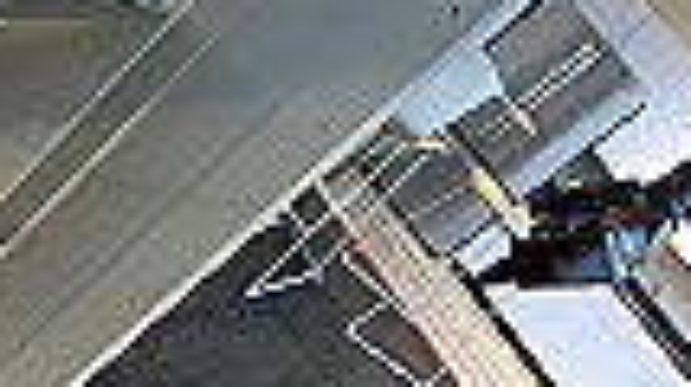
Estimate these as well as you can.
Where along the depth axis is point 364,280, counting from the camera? 2.84 metres.
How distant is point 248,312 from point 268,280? 0.25 metres.
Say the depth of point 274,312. 2.07 metres.
